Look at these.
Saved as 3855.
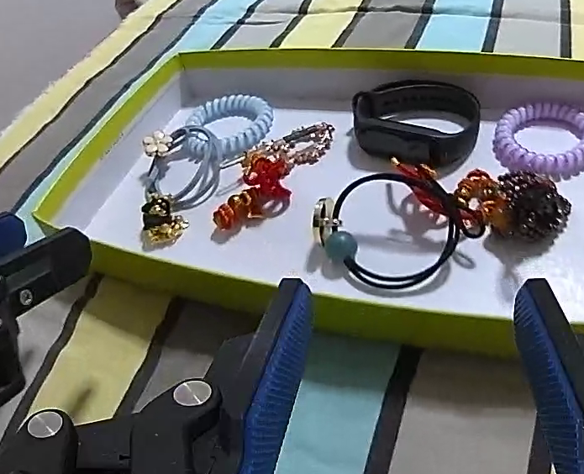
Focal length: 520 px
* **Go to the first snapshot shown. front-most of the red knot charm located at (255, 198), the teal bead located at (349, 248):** The teal bead
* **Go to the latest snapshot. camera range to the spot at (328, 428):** 17 centimetres
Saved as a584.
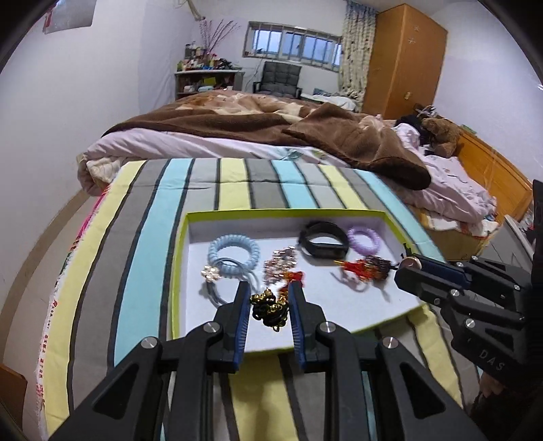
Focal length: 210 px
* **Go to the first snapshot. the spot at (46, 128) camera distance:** 36 centimetres
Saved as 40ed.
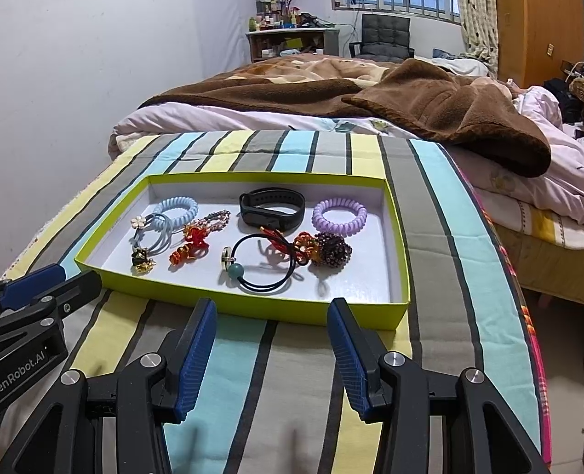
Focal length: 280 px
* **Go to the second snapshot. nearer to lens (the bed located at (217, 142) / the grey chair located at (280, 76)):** The bed
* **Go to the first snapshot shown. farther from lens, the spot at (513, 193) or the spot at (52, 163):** The spot at (52, 163)
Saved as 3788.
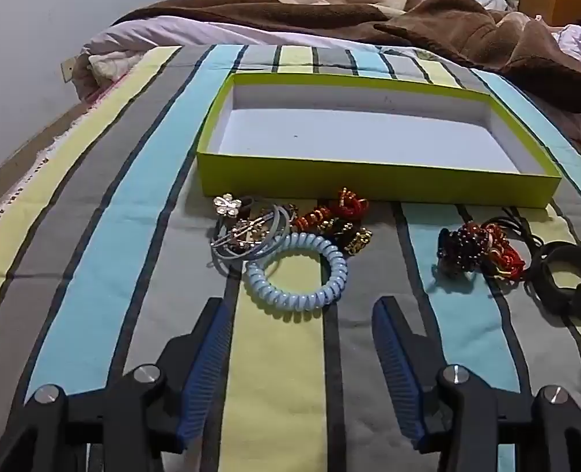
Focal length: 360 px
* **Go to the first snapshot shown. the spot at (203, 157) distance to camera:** 28 centimetres
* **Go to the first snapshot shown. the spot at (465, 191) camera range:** 21 centimetres
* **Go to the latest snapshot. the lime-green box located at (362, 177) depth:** 22 centimetres
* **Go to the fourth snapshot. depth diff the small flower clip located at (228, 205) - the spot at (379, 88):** -11 centimetres
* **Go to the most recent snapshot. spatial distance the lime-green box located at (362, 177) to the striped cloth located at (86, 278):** 18 centimetres
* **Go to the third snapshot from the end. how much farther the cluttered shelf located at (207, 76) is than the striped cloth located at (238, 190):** 156 centimetres
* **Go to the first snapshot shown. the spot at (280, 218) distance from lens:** 24 centimetres
